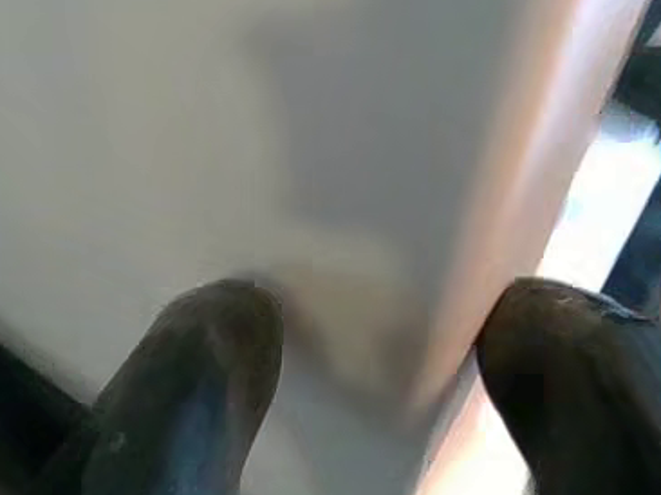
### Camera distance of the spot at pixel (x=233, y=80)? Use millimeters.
84 millimeters.

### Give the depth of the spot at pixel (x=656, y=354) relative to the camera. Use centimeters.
6.9 centimeters.

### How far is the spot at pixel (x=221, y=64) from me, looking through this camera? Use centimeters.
8.4 centimeters.

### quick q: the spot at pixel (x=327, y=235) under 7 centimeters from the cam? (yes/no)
No.

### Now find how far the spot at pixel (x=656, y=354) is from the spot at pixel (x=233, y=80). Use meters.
0.053 meters.

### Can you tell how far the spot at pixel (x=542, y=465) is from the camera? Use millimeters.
80 millimeters.

